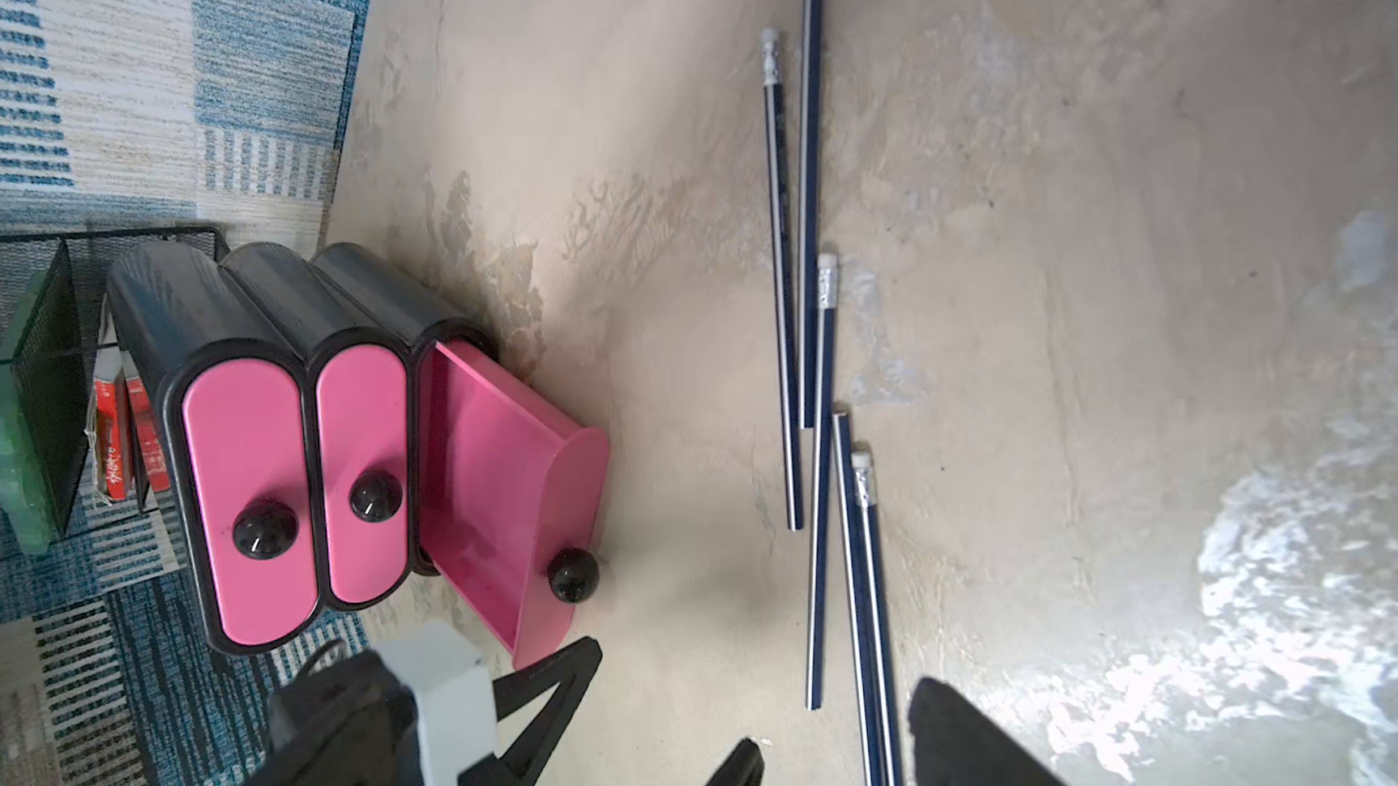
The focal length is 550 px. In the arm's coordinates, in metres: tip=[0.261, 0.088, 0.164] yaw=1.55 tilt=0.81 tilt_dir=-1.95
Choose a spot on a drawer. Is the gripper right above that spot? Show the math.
Drawer: pixel (502, 467)
Spot straight below the gripper: (942, 493)
Offset right in the picture ≈ -0.283 m
Offset up in the picture ≈ -0.050 m, after correcting for the viewing angle (in raw pixels, the point is above the landing spot)
Picture right, in the arm's axes = (cos(yaw), sin(yaw)) = (cos(1.55), sin(1.55)) = (0.021, 1.000)
Picture up, in the arm's axes = (-sin(yaw), cos(yaw)) = (-1.000, 0.021)
Move = offset right × picture right + offset up × picture up = -0.283 × (0.021, 1.000) + (-0.050) × (-1.000, 0.021) = (0.044, -0.284) m
Target = tip + move = (0.261, 0.088) + (0.044, -0.284) = (0.305, -0.196) m
Length of the move = √(0.044² + (-0.284)²) = 0.287 m
Lined up (within 0.02 m)? 0.287 ≥ 0.02, so no
